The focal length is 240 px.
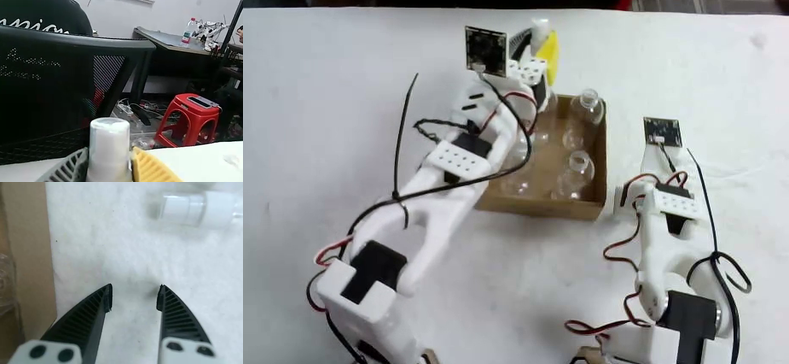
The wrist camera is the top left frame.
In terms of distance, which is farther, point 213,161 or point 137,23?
point 137,23

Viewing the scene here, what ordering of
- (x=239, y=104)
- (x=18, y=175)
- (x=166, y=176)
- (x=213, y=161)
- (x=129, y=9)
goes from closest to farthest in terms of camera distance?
(x=166, y=176)
(x=18, y=175)
(x=213, y=161)
(x=239, y=104)
(x=129, y=9)

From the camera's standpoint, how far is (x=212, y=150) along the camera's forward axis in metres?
0.50

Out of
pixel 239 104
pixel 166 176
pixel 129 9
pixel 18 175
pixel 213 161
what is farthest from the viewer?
pixel 129 9

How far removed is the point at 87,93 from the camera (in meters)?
0.51

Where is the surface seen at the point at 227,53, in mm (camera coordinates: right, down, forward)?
(806, -285, 1920)

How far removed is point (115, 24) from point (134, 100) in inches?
26.83

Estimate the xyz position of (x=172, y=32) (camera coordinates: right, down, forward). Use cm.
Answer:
(46.6, -53.5, 228.7)

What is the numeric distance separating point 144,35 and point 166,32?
0.32 meters

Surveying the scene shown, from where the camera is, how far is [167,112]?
1.71m

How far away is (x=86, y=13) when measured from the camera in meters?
1.92

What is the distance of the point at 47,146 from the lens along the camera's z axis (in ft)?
1.85

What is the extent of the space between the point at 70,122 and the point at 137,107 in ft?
5.38

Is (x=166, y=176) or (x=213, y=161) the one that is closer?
(x=166, y=176)

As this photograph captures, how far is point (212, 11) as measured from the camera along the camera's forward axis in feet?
7.74

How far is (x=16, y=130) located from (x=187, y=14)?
210.2 centimetres

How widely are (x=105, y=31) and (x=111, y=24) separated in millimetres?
75

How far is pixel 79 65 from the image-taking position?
16.93 inches

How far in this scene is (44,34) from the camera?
0.33 meters

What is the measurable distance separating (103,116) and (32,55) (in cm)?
25.5

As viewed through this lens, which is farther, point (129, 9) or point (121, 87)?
point (129, 9)

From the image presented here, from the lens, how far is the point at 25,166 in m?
0.34

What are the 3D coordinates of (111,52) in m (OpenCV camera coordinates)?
(-0.015, -0.059, 0.386)
